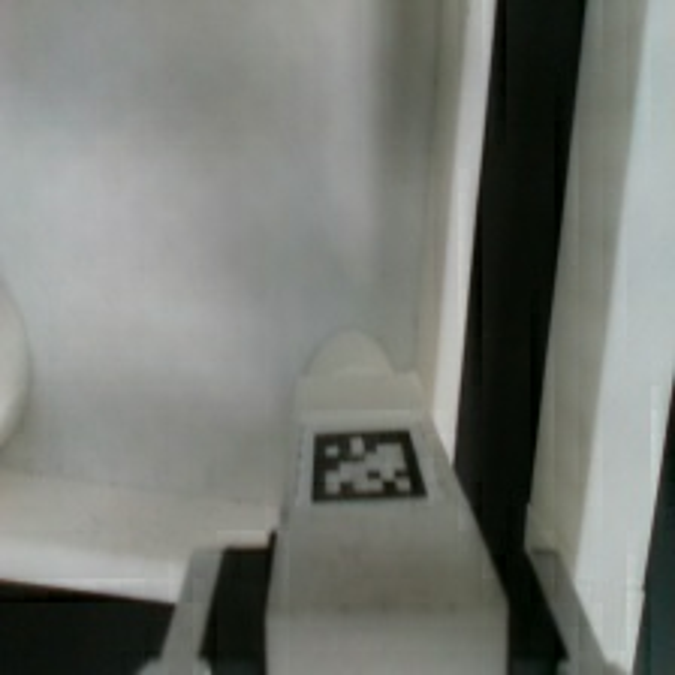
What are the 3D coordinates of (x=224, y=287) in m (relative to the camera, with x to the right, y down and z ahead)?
(-0.036, -0.008, 0.144)

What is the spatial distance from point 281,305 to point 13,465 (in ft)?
0.288

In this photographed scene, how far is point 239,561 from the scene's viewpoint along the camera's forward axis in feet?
0.256

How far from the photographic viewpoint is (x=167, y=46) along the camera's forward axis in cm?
13.5

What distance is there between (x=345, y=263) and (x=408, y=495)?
77 mm

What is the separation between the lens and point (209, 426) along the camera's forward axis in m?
0.149

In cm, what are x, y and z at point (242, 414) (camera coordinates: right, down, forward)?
(-3.1, 1.5, 14.9)

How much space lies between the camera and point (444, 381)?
12.3 centimetres

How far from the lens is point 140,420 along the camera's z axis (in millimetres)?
148

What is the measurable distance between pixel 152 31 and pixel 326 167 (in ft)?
0.175

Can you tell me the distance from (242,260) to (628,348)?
107 millimetres

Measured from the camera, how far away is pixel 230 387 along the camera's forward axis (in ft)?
0.485

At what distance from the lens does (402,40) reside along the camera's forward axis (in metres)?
0.138

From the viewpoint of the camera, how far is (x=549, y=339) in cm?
15.2

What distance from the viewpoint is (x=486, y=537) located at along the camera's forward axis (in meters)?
0.161

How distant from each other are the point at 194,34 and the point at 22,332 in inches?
2.83

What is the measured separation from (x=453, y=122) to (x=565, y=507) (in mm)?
71

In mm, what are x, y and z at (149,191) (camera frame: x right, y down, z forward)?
(-57, -23, 140)
